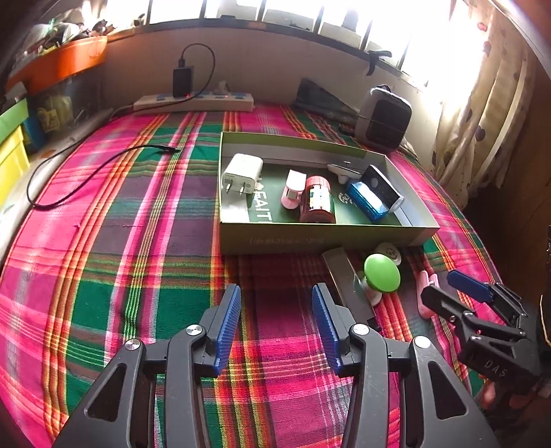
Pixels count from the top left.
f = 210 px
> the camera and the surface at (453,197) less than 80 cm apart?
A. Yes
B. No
A
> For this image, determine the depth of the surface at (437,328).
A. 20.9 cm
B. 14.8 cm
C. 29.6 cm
B
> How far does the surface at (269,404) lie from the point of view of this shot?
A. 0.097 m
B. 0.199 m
A
